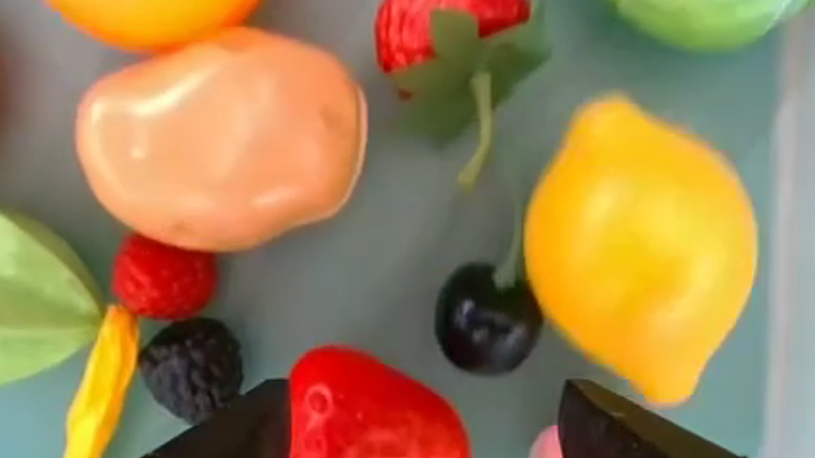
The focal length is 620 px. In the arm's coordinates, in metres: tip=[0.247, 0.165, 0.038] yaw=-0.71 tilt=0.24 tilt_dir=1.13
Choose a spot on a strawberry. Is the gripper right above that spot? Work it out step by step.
Strawberry: at (376, 453)
Spot straight below the gripper: (429, 379)
Gap right in the image: about -0.010 m
Gap up in the image: about -0.011 m
Image right, in the arm's axes = (cos(yaw), sin(yaw)) = (cos(-0.71), sin(-0.71)) = (0.758, -0.652)
Image up, in the arm's axes = (-sin(yaw), cos(yaw)) = (0.652, 0.758)
Move = gap right * image right + gap up * image up = -0.010 * (0.758, -0.652) + (-0.011) * (0.652, 0.758) = (-0.015, -0.002) m
Target = tip + move = (0.247, 0.165) + (-0.015, -0.002) = (0.232, 0.163) m
Length of the move = sqrt((-0.015)^2 + (-0.002)^2) = 0.015 m
Lined up (within 0.02 m)? 0.015 < 0.02, so yes
